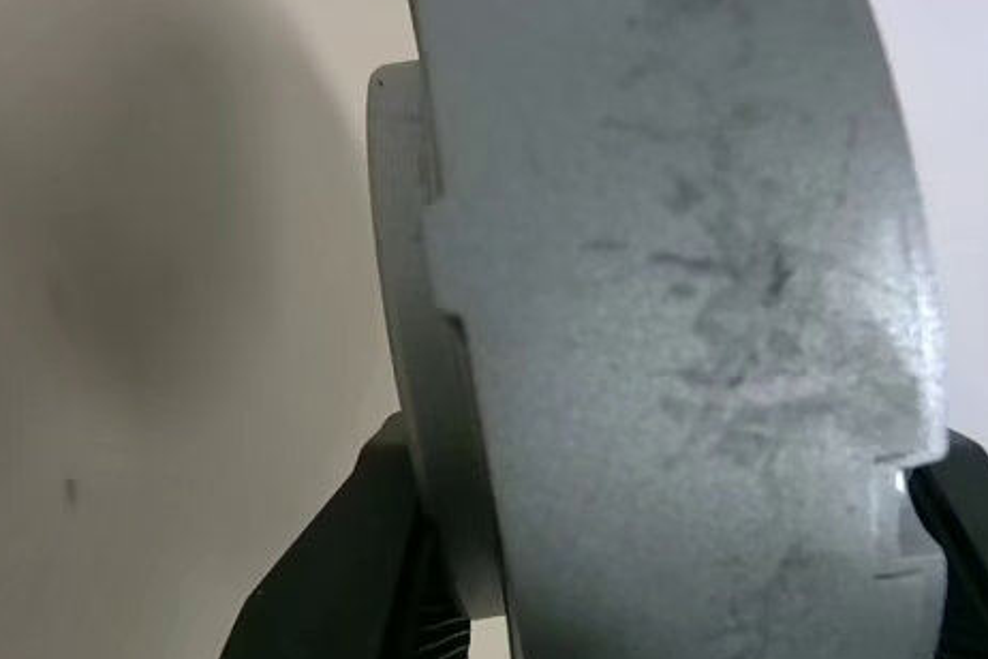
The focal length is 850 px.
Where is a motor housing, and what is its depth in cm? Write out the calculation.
Pixel: (681, 366)
Edges: (465, 337), (929, 259)
Apparent size = √((929 − 465)² + (337 − 259)²) = 471 px
Physical size ≈ 3.2 cm
Depth = focal length × physical size / apparent size = 850 × 3.2 / 471 = 5.8 cm
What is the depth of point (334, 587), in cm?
6.5
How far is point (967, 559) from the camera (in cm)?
6.4
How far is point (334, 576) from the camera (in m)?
0.07
